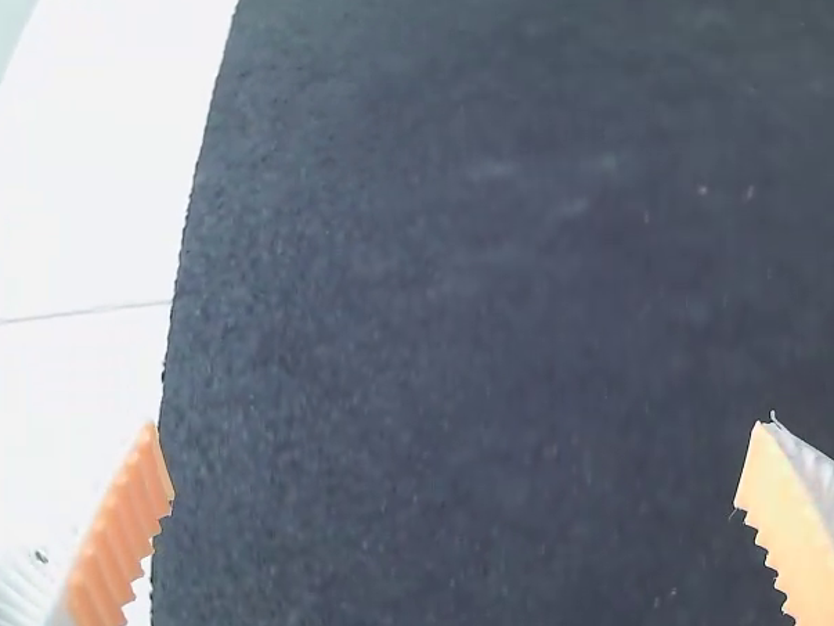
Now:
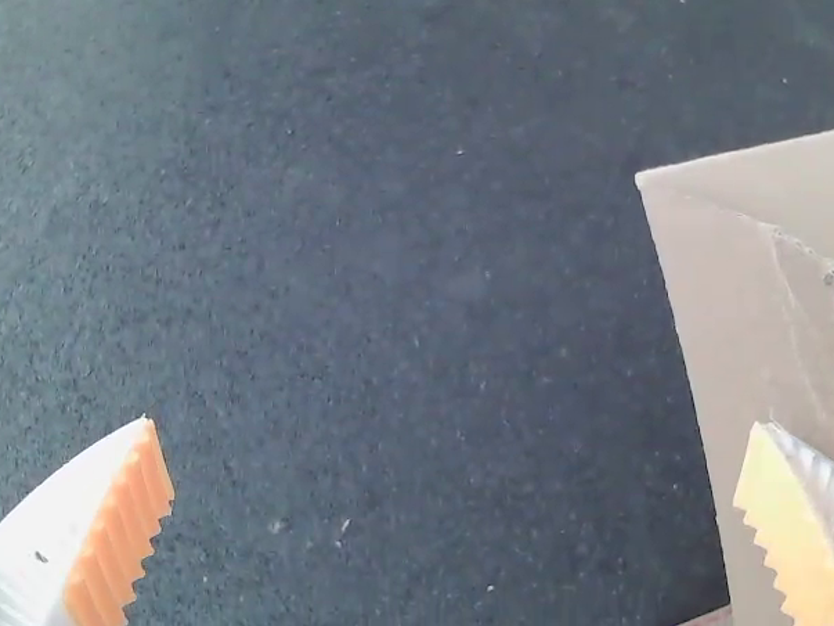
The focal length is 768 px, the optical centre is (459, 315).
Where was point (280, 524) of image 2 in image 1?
[705, 187]
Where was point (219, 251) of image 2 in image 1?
[658, 40]
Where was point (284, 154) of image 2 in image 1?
[696, 1]
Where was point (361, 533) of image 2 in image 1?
[759, 200]
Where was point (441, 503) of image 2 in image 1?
[808, 191]
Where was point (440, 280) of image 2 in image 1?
[798, 79]
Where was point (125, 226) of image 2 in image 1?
[585, 17]
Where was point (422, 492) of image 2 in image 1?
[796, 183]
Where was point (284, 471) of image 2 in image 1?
[709, 158]
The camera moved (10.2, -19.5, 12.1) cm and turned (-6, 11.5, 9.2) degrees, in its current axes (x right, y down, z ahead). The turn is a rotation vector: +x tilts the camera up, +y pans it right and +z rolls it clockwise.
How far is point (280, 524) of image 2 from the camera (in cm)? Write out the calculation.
Match in image 1: (705, 187)
Lens distortion: too large to triangulate
Estimated depth ≈ 26.2 cm
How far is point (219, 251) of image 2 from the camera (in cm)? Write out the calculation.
Match in image 1: (658, 40)
Lens distortion: too large to triangulate
Estimated depth ≈ 29.4 cm
